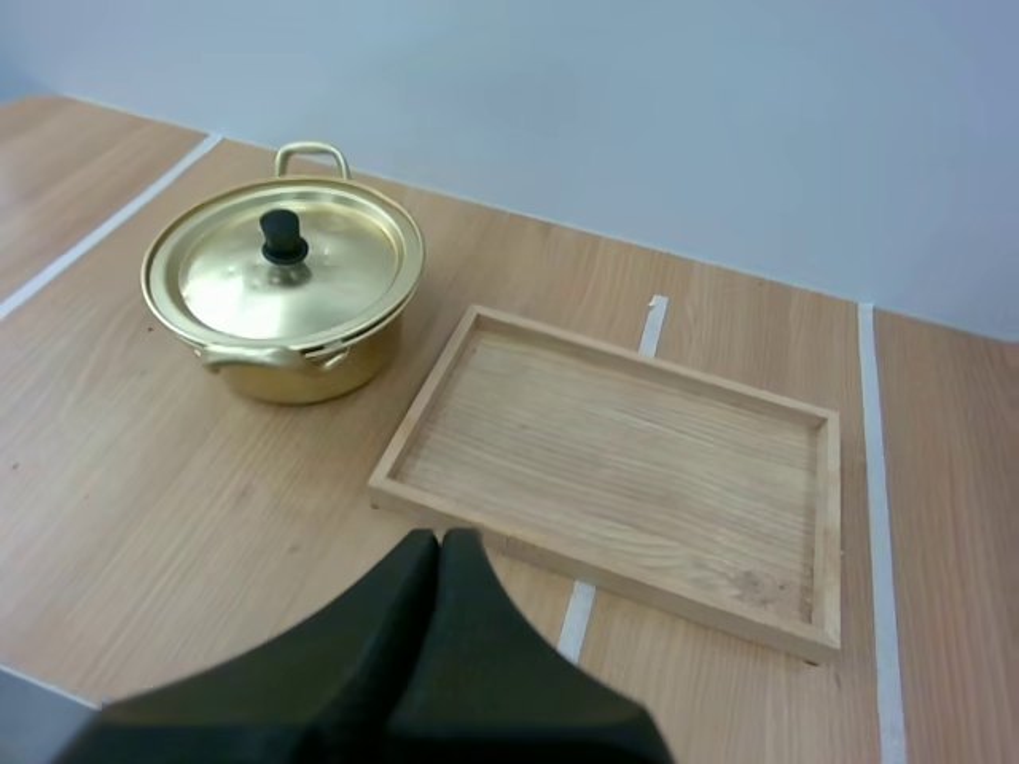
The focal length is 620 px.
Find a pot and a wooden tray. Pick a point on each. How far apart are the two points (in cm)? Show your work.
Pot: pixel (284, 290), depth: about 36.5 cm
Wooden tray: pixel (621, 462), depth: about 38.3 cm
Gap across the image: about 22.8 cm
Depth gap = 38.3 - 36.5 = 1.8 cm
Distance = sqrt(gap across the image^2 + depth gap^2) = sqrt(22.8^2 + 1.8^2) = 22.9 cm
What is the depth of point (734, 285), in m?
0.51
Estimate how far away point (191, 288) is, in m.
0.37
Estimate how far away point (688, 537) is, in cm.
35.5
